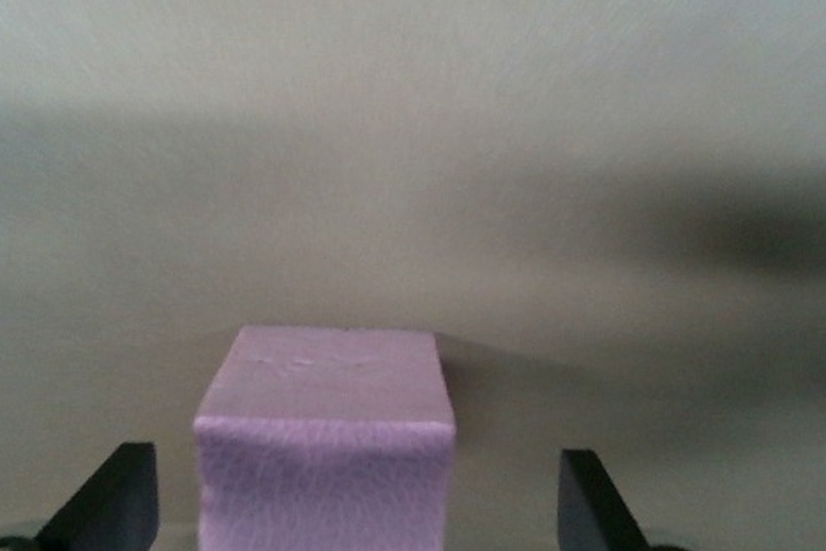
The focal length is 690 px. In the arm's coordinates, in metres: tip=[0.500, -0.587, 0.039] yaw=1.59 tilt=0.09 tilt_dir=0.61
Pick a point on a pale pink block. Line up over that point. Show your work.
Pale pink block: at (327, 504)
Spot straight below the gripper: (359, 485)
Error right in the picture ≈ -0.007 m
Error up in the picture ≈ 0.003 m
Picture right, in the arm's axes = (cos(yaw), sin(yaw)) = (cos(1.59), sin(1.59)) = (-0.019, 1.000)
Picture up, in the arm's axes = (-sin(yaw), cos(yaw)) = (-1.000, -0.019)
Move = error right * picture right + error up * picture up = -0.007 * (-0.019, 1.000) + 0.003 * (-1.000, -0.019) = (-0.003, -0.007) m
New position = tip + move = (0.500, -0.587) + (-0.003, -0.007) = (0.497, -0.594) m
Distance to move = sqrt((-0.003)^2 + (-0.007)^2) = 0.008 m
Lined up already (within 0.02 m)? 0.008 < 0.02, so yes
